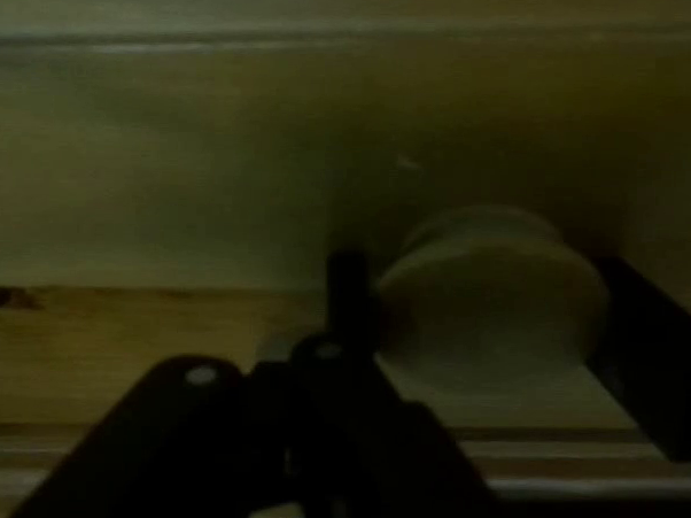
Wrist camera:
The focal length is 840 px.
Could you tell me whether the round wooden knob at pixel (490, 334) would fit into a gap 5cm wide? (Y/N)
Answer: Y
